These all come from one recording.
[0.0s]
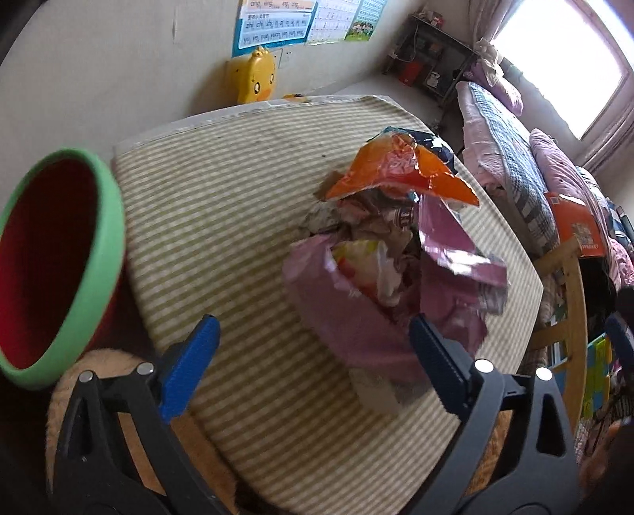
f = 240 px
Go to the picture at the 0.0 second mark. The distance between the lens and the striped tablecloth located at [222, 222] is 209 millimeters.
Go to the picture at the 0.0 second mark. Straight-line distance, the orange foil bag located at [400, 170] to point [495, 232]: 314 millimeters.
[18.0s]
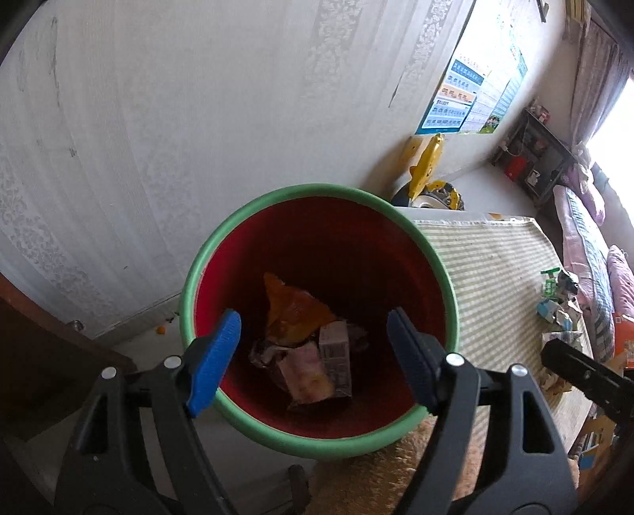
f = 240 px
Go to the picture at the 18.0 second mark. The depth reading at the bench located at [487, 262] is 306 millimeters.
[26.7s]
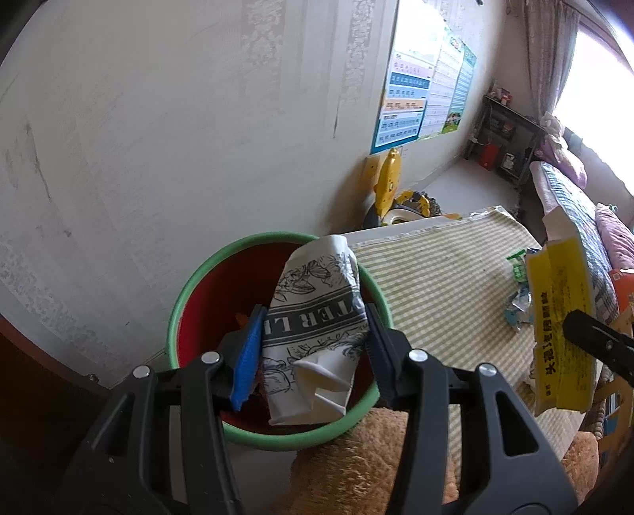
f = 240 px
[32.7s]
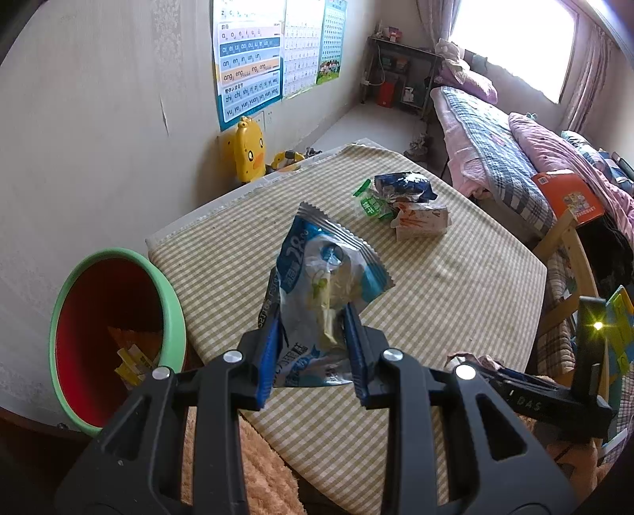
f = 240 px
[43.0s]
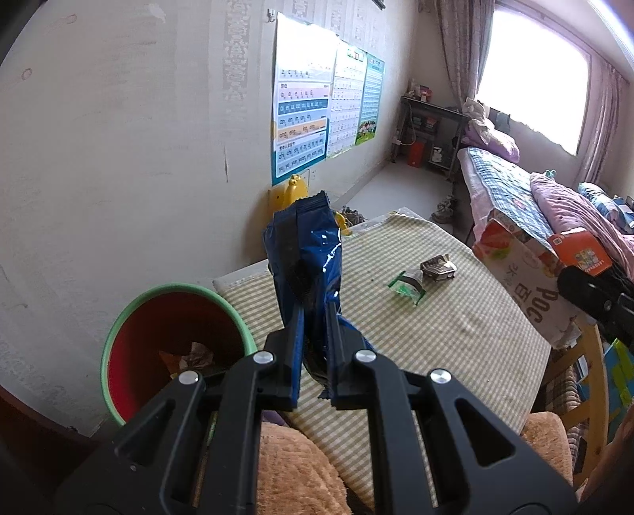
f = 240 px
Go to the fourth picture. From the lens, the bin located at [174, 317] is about 220 millimeters away.
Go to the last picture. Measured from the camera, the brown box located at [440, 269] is 430 millimeters away.
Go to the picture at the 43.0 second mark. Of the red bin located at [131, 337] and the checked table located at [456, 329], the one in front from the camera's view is the red bin.
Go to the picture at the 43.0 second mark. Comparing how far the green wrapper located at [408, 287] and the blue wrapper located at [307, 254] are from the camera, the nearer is the blue wrapper.
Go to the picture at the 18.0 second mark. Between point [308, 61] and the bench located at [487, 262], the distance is 407 millimeters.
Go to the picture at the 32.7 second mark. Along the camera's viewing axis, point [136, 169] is 430 millimeters out.
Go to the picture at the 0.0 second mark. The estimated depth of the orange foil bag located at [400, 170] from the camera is 150 millimeters.
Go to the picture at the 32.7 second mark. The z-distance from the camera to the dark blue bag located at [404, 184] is 340 millimeters.
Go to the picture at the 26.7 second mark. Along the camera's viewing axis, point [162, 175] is 316 millimeters out.
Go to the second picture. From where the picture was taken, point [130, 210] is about 296 millimeters away.
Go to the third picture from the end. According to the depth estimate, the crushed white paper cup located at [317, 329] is 103 millimeters from the camera.
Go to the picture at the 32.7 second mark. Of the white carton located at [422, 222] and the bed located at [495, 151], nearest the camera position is the white carton.
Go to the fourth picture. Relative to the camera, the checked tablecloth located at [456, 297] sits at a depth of 296 millimeters.
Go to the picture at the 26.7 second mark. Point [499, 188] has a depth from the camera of 1744 millimeters.
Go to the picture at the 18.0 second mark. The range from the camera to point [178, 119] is 247 millimeters.
